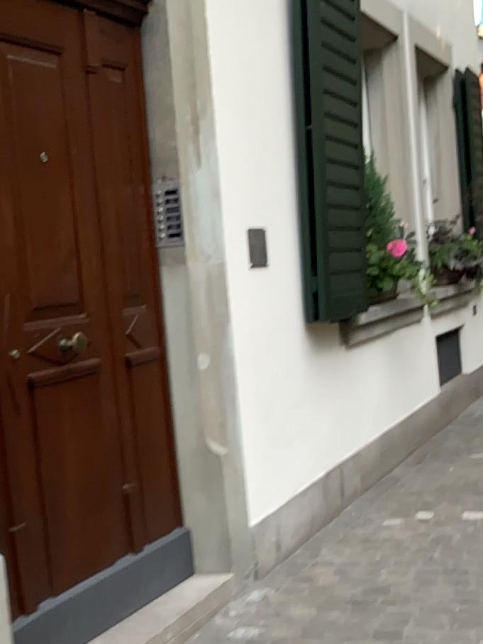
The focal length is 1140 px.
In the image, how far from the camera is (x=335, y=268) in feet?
16.2

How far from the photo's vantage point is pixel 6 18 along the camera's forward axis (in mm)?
3116

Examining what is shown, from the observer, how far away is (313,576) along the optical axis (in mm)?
4026

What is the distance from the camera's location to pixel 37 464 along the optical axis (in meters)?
3.12

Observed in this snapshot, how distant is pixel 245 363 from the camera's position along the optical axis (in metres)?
4.08

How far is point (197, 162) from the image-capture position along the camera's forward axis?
3.93m

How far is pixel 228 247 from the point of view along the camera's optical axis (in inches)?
160

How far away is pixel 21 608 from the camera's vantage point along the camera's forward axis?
115 inches

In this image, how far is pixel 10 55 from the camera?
314cm

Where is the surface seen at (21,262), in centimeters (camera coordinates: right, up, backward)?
(-61, 16, -312)

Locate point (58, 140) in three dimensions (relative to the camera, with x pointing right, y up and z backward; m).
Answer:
(-0.54, 0.53, -3.36)

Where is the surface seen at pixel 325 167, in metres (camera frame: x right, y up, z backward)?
(0.35, 0.66, -4.92)
